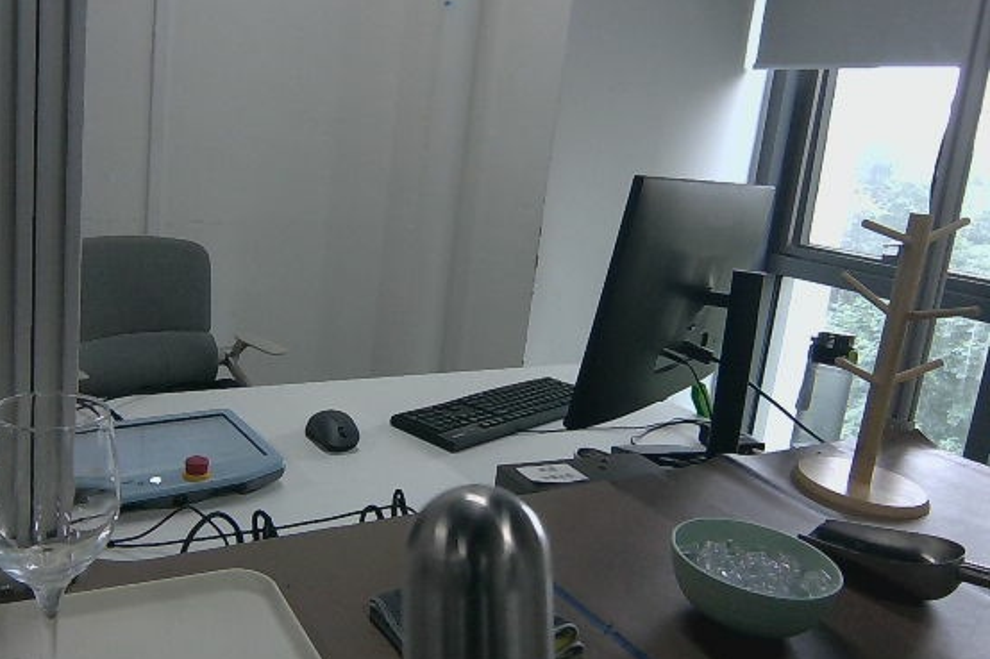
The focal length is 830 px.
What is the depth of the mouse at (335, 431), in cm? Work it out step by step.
True size ≈ 8.0 cm
Opposite edges: (306, 431), (358, 431)
Size in pixels = 358 − 306 = 52 px
Depth = focal length × true size / size in pixels = 830 × 8.0 / 52 = 127.7 cm
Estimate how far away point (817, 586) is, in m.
0.668
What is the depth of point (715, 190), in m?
1.132
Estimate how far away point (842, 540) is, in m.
0.819
